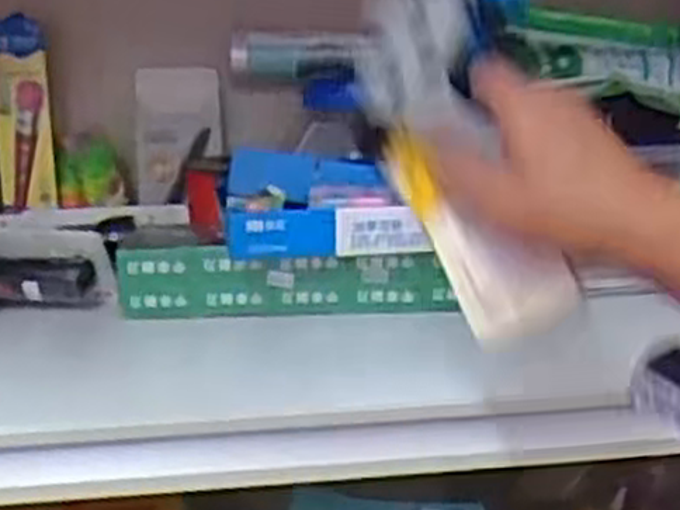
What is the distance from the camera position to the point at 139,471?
729 mm

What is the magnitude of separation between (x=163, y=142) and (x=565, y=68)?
0.407 meters

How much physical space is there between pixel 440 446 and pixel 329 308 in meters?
0.221

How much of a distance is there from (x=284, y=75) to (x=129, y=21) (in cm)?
27.0

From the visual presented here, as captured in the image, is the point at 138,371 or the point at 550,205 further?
the point at 138,371

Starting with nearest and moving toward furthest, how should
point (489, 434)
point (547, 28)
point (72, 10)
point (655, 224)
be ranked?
1. point (655, 224)
2. point (489, 434)
3. point (547, 28)
4. point (72, 10)

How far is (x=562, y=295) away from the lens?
50.7 cm

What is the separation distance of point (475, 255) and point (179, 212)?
1.941ft

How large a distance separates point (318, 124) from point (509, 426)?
398 millimetres

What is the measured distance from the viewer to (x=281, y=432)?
0.736 m

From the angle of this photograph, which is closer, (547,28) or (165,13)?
(547,28)

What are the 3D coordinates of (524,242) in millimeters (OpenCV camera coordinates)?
(86, -6, 507)

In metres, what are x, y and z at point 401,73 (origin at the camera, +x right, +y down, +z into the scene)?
(0.031, -0.093, 0.563)

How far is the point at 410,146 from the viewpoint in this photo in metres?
0.547

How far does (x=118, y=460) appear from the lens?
72.4 centimetres

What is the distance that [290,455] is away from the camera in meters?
0.740

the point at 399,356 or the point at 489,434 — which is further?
the point at 399,356

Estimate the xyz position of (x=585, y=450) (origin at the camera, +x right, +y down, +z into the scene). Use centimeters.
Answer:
(17.0, 13.6, 74.7)

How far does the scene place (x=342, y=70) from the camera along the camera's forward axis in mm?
1043

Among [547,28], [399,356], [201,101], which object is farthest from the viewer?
[201,101]

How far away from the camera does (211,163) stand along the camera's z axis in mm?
1066

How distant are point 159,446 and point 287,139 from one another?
47.6 centimetres

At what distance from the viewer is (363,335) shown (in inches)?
35.65
